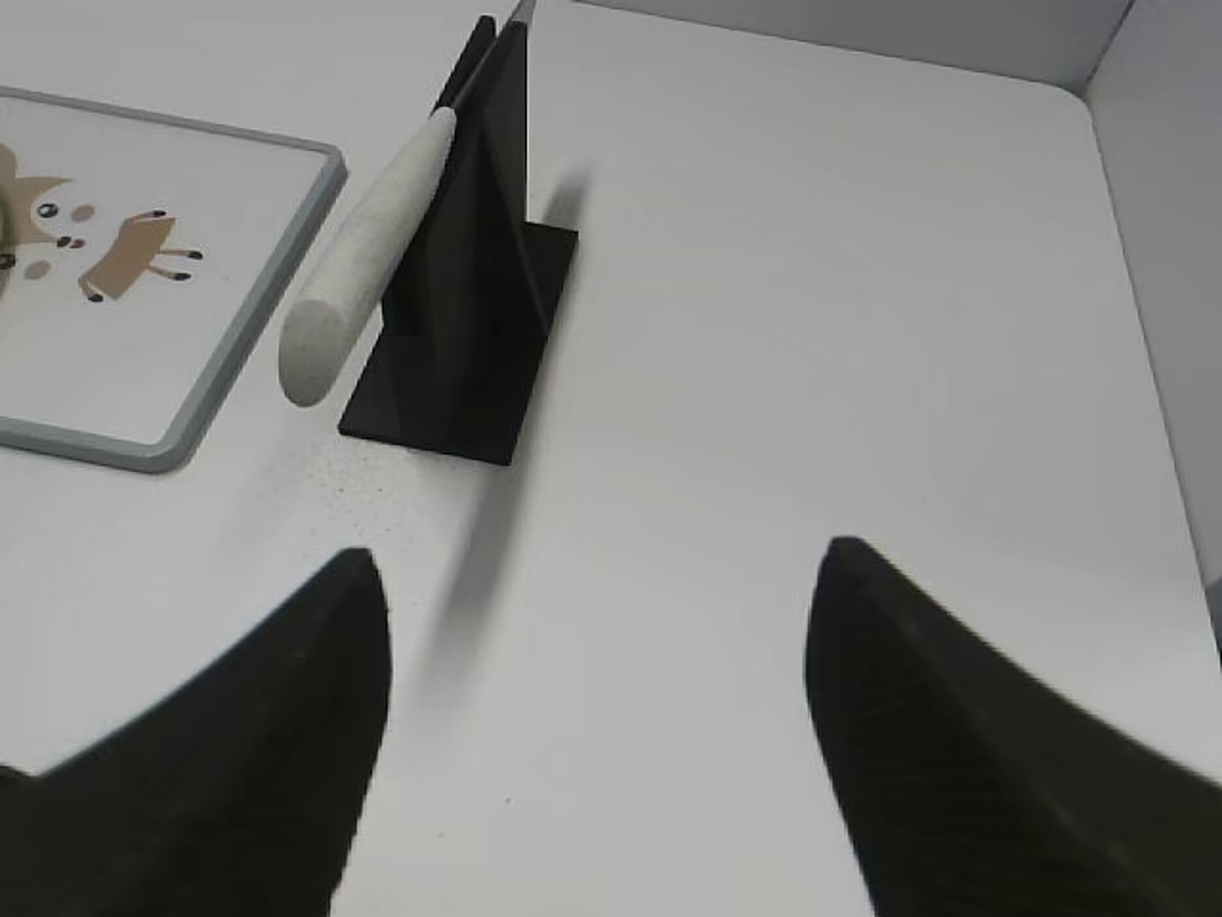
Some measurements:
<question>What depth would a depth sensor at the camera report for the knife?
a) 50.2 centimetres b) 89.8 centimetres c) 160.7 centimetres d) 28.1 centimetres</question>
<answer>d</answer>
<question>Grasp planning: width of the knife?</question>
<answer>1.9 centimetres</answer>
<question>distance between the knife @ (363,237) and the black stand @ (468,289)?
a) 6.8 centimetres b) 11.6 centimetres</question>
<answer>b</answer>
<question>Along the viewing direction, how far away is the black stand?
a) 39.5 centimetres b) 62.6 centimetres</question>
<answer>a</answer>
